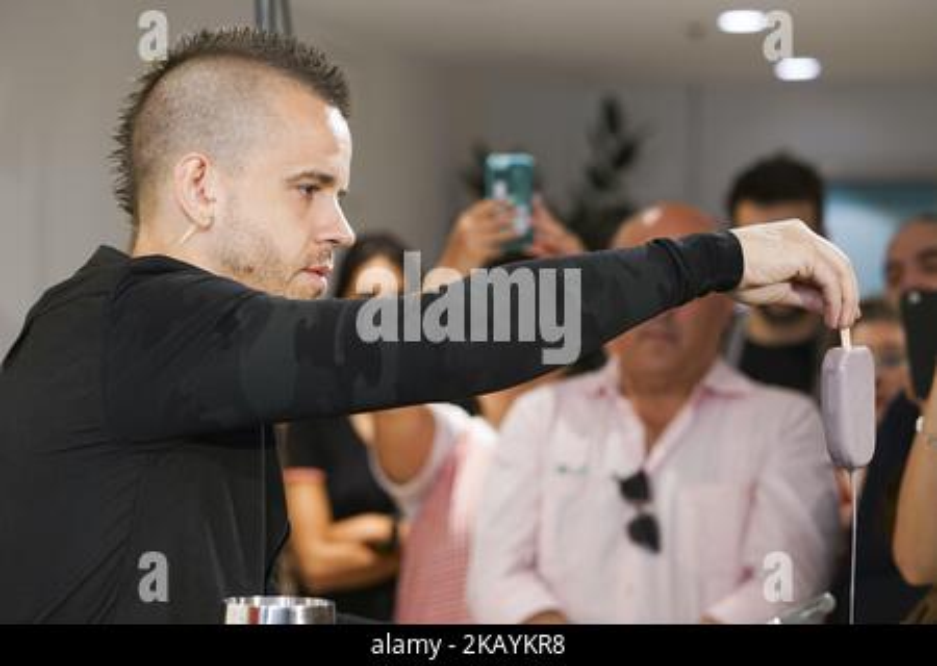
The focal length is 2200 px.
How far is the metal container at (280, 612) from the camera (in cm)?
147.3
